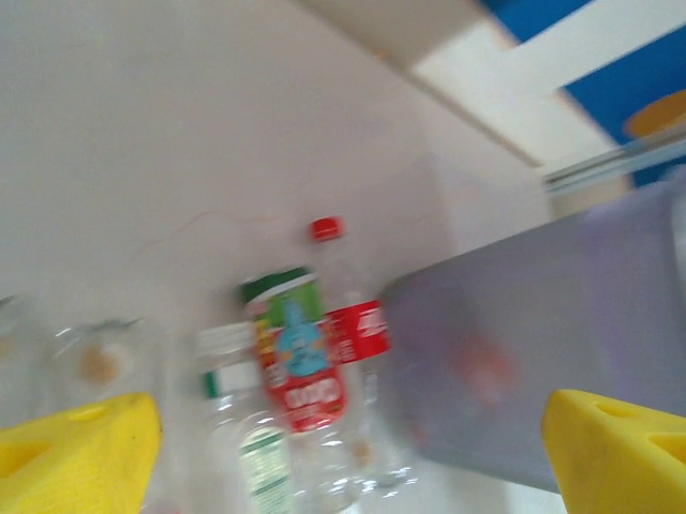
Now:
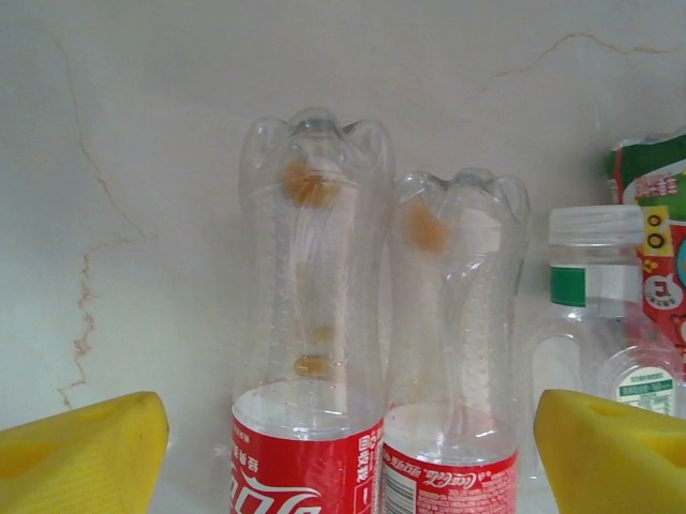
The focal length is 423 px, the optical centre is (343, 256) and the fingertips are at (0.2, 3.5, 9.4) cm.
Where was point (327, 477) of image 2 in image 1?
out of view
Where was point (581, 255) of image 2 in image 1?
[220, 361]
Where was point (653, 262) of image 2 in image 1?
[267, 357]
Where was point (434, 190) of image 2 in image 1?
[91, 334]
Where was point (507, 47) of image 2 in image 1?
[156, 224]
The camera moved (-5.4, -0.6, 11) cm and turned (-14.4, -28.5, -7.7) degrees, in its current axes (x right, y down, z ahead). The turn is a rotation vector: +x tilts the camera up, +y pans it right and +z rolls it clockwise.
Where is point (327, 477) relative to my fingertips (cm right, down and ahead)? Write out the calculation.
In image 1: out of view, so can't triangulate
Estimated depth ~ 14.7 cm
Right of the camera = (x - centre x) * depth / focal length = (327 - 343) * 14.7 / 423 = -0.6 cm
Down from the camera = (y - centre y) * depth / focal length = (477 - 256) * 14.7 / 423 = 7.7 cm
From the fingertips = (right, down, depth) - fingertips = (-0.6, 7.7, 14.7) - (0.2, 3.5, 9.4) = (-0.8, 4.2, 5.3) cm
If I closed now, would that point be between the fingertips? no
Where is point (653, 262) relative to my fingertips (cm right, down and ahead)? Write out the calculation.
In image 1: (267, 357)
Lens distortion: small
Without the rotation = (267, 357) rotated by (14.4, 28.5, 7.7) degrees = (477, 252)
Shift in x = 477 - 653 = -176 px
Pixels from centre = 477 - 343 = 134 px
Depth = (focal length * move right - pixels from centre * move ahead) / shift = (423 * (-5.4) - 134 * 11) / (-176) = (-2284.2 - 1474) / (-176) = -3758.2 / (-176) = 21.4 cm
Right of the camera ~ 15.9 cm
Down from the camera ~ 0.3 cm
From the fingertips = (right, down, depth) - fingertips = (15.9, 0.3, 21.4) - (0.2, 3.5, 9.4) = (15.7, -3.2, 12.0) cm
If I closed now, would that point be between the fingertips? no
